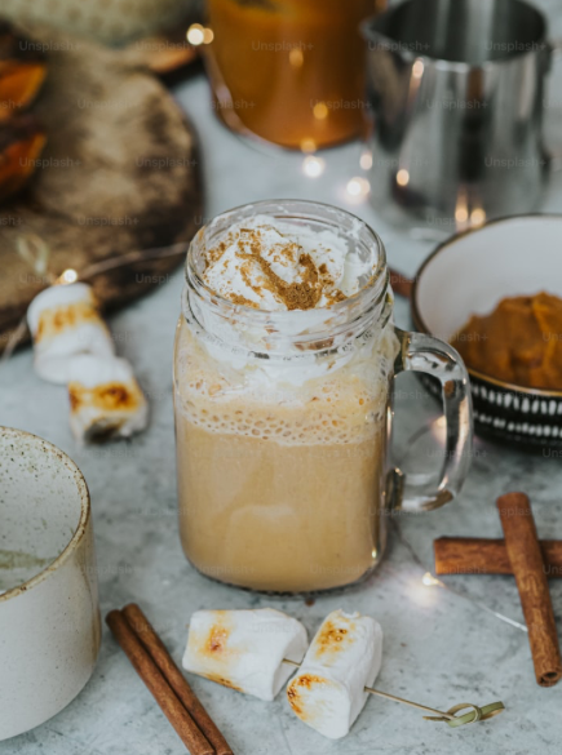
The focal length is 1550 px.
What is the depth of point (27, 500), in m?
0.558
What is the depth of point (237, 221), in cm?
56.4
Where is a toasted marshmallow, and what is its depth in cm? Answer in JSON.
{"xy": [337, 673], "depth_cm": 52.3}
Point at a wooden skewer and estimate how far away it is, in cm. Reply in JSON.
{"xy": [441, 715], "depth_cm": 54.1}
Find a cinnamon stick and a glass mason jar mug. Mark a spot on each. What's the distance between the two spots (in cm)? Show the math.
Cinnamon stick: pixel (175, 678), depth ~ 54.9 cm
Glass mason jar mug: pixel (299, 421), depth ~ 52.8 cm
Offset across the image ~ 10.2 cm
Depth offset = 54.9 - 52.8 = 2.1 cm
Total distance = sqrt(offset across the image**2 + depth offset**2) = sqrt(10.2**2 + 2.1**2) = 10.4 cm
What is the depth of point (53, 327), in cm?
67.2
